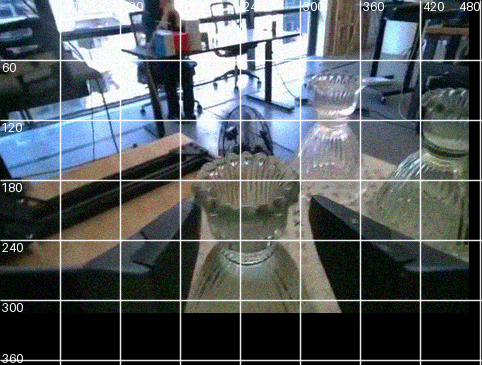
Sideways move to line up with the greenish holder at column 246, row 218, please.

left 6 mm

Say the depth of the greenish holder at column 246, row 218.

100 mm

